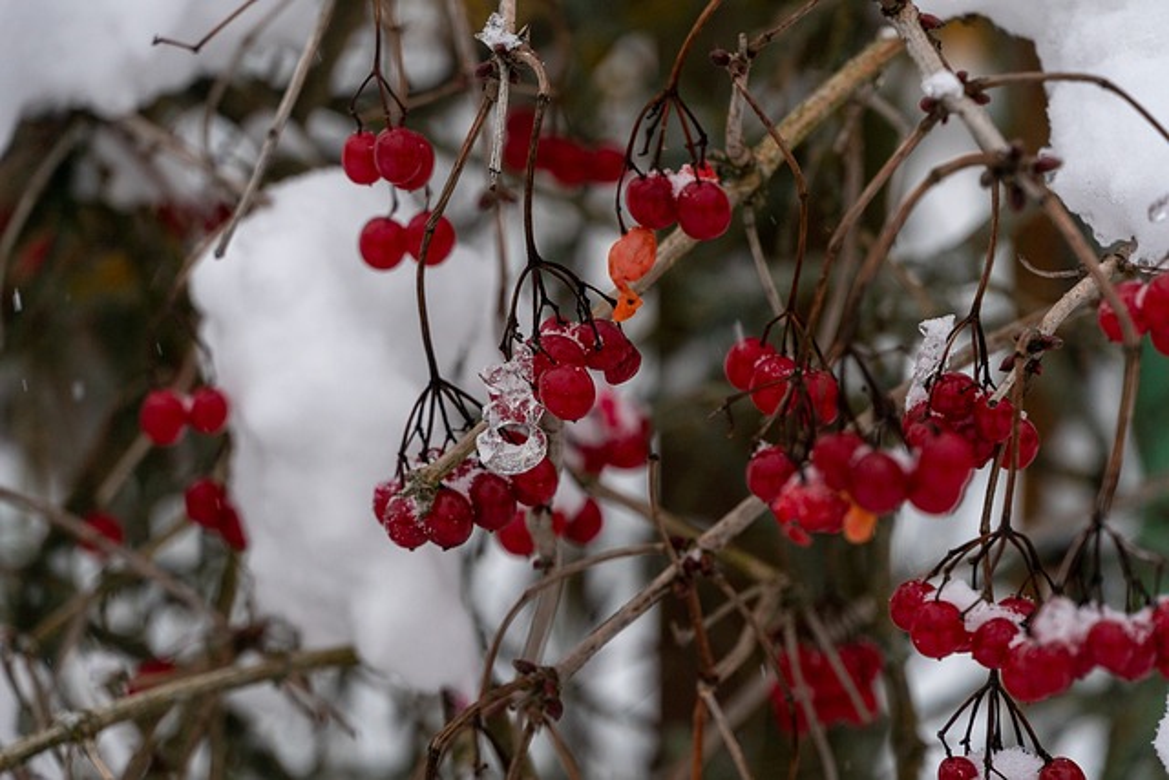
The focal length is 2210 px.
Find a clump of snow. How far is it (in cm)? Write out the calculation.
Location: (338, 421)
Edge pixels: (298, 179), (379, 669)
Size in the image = √((379 − 298)² + (669 − 179)²) = 497 px
Actual size ≈ 10.0 cm
Depth = focal length × actual size / size in the image = 2210 × 10.0 / 497 = 44.5 cm
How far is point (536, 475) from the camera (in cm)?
34.4
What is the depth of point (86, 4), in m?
0.488
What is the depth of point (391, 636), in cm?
42.6
